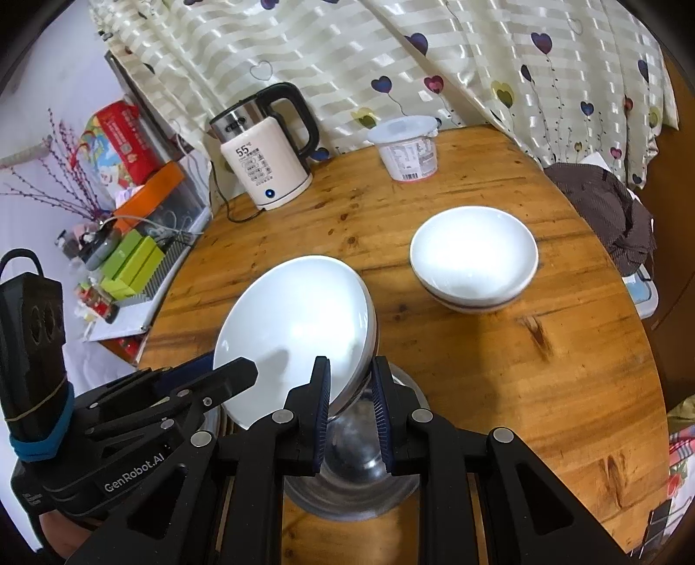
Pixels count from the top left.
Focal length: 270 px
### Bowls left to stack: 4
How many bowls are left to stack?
There are 4 bowls left to stack.

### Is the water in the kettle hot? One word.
Unknown

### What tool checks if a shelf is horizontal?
A spirit level

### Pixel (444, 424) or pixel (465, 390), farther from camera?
pixel (465, 390)

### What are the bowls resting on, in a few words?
A wooden table

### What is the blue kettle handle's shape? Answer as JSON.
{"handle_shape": "curved loop", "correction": "the handle is black, not blue"}

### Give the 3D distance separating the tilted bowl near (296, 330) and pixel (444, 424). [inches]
around 5.0 inches

